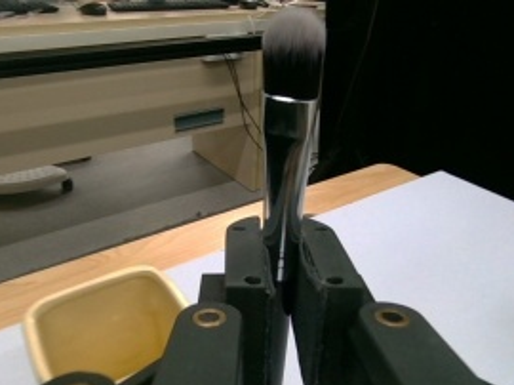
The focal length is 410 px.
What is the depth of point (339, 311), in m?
0.08
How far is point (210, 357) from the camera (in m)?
0.06
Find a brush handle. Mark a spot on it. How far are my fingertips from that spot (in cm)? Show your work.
Where the fingertips would meet: at (269, 256), depth ≈ 11.4 cm
Brush handle: at (292, 115), depth ≈ 8.0 cm
Ahead = object depth − fingertip depth = 8.0 − 11.4 = -3.4 cm
Right of the fingertips ≈ 0.1 cm
Down from the fingertips ≈ -2.9 cm
Straight-line distance = √(ahead² + right² + down²) = √((-3.4)² + 0.1² + (-2.9)²) = 4.5 cm
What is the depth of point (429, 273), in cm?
43.0
